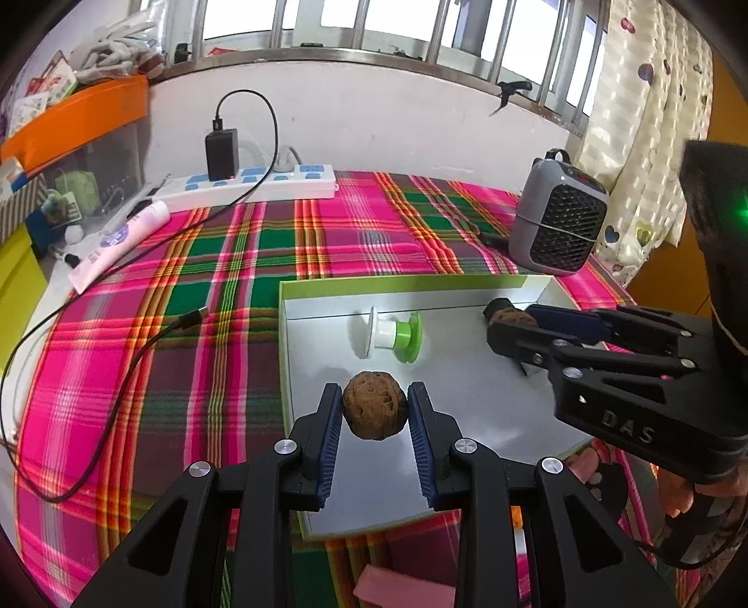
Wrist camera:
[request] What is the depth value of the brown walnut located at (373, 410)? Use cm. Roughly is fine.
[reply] 11 cm
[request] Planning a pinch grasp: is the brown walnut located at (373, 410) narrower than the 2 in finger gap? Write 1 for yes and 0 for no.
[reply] 1
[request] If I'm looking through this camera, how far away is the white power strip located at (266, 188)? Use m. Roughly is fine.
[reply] 0.31 m
